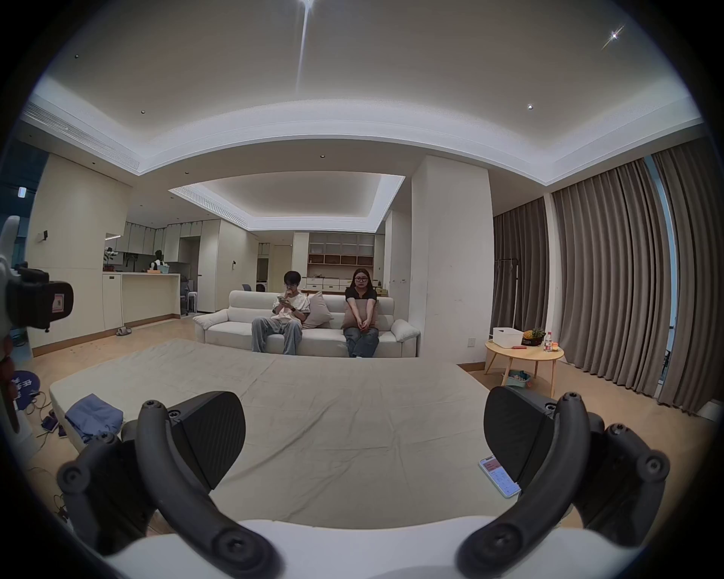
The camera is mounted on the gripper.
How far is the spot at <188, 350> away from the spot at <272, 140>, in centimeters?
It comes to 206.8 centimeters.
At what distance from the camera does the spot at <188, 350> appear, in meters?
Looks like 1.043 meters.
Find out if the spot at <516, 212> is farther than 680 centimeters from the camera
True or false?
false
